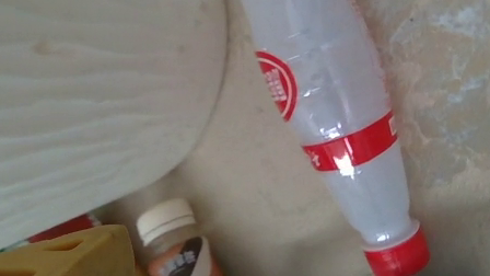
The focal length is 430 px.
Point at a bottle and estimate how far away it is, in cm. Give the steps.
Location: (316, 55)
Edges: (270, 90), (374, 48)
Span in pixels = sqrt((374 - 270)^2 + (90 - 48)^2) = 112 px
Physical span: about 5.2 cm
Distance from the camera = focal length * physical span / span in pixels = 430 * 5.2 / 112 = 20.0 cm
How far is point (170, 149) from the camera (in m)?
0.246
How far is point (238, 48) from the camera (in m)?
0.261
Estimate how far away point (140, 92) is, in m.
0.195
